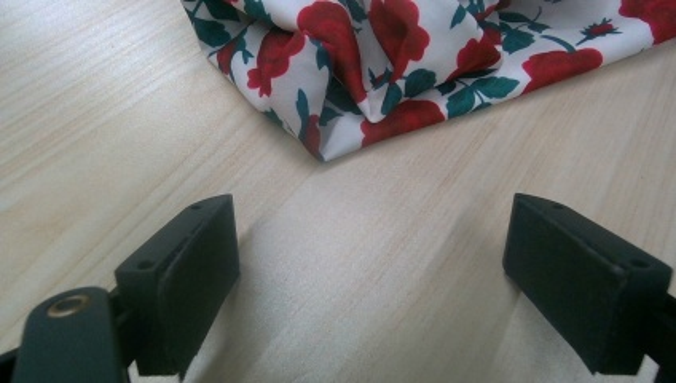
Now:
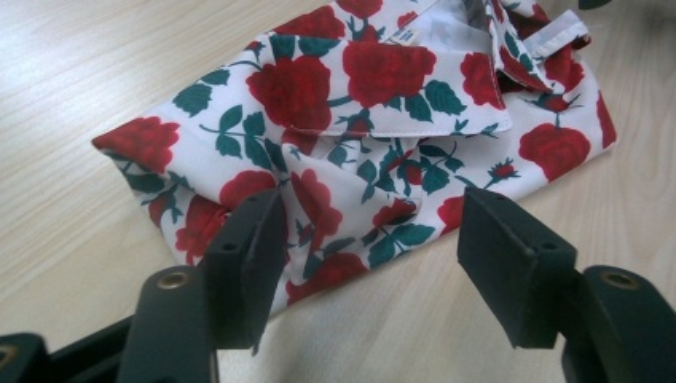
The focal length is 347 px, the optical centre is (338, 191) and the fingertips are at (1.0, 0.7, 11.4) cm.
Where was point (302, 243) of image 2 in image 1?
[376, 87]
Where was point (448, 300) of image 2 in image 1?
[531, 154]
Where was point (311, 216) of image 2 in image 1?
[391, 51]
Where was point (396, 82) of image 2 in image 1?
out of view
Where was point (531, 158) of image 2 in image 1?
[636, 15]
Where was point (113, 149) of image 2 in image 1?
out of view
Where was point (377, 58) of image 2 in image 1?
out of view
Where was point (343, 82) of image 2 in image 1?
out of view
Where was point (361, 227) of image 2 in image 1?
[446, 62]
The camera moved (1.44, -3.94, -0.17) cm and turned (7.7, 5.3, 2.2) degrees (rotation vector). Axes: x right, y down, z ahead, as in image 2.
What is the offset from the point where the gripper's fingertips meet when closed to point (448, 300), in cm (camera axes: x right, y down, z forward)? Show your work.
In image 1: (531, 154)
Lens distortion: small
Corrected for the turn = (531, 154) rotated by (-7.7, -5.3, -2.2) degrees = (489, 195)
Shift in y = 195 - 300 = -105 px
Pixels from centre = 195 - 191 = 4 px
Depth = (focal length · move down - pixels from centre · move ahead) / shift = (347 · (-3.94) - 4 · (-0.17)) / (-105) = (-1367.18 - (-0.68)) / (-105) = -1366.5 / (-105) = 13.0 cm
Right of the camera = (x - centre x) · depth / focal length = (448 - 338) · 13.0 / 347 = 4.1 cm
Down from the camera = (y - centre y) · depth / focal length = (300 - 191) · 13.0 / 347 = 4.1 cm
From the fingertips = (right, down, depth) - fingertips = (4.1, 4.1, 13.0) - (1.0, 0.7, 11.4) = (3.1, 3.4, 1.6) cm
Between the fingers? no
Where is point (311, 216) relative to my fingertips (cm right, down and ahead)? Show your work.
In image 1: (391, 51)
Lens distortion: small
Corrected for the turn = (391, 51) rotated by (-7.7, -5.3, -2.2) degrees = (353, 103)
Shift in y = 103 - 216 = -113 px
Pixels from centre = 103 - 191 = -88 px
Depth = (focal length · move down - pixels from centre · move ahead) / shift = (347 · (-3.94) - (-88) · (-0.17)) / (-113) = (-1367.18 - 14.96) / (-113) = -1382.14 / (-113) = 12.2 cm
Right of the camera = (x - centre x) · depth / focal length = (311 - 338) · 12.2 / 347 = -0.9 cm
Down from the camera = (y - centre y) · depth / focal length = (216 - 191) · 12.2 / 347 = 0.9 cm
From the fingertips = (right, down, depth) - fingertips = (-0.9, 0.9, 12.2) - (1.0, 0.7, 11.4) = (-1.9, 0.2, 0.8) cm
Between the fingers? maybe
